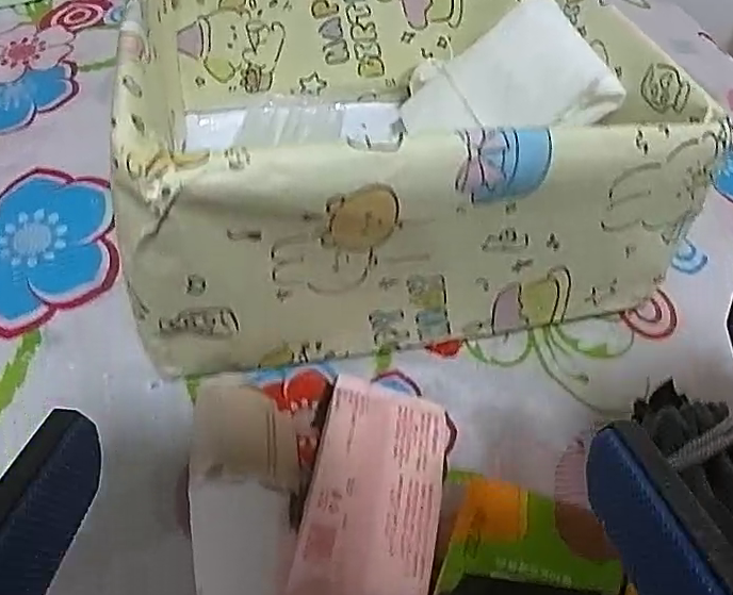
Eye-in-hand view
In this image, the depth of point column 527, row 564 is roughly 16.8 centimetres.
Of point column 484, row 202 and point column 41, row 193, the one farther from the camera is point column 41, row 193.
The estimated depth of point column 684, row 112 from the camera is 20.9 centimetres.
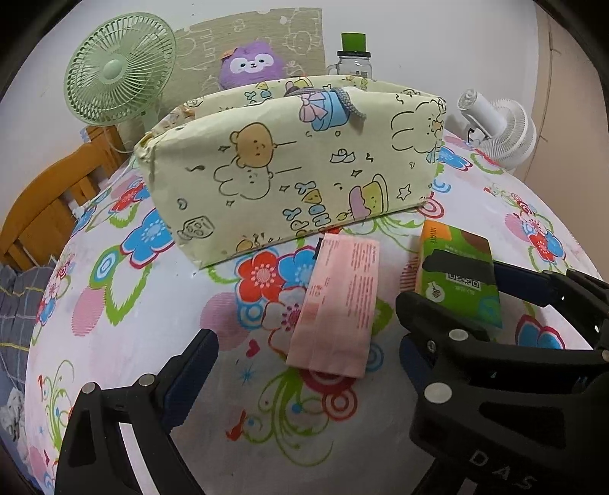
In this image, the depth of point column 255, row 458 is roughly 8.2 centimetres.
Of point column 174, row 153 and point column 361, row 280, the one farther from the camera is point column 361, row 280.
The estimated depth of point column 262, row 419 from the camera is 9.6 centimetres.
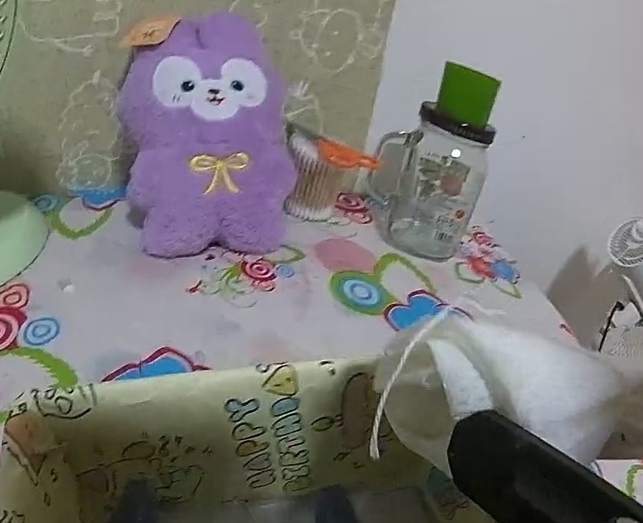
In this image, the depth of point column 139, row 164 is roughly 34.5 centimetres.
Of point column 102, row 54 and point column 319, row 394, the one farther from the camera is point column 102, row 54.
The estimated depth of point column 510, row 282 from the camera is 46.4 centimetres.
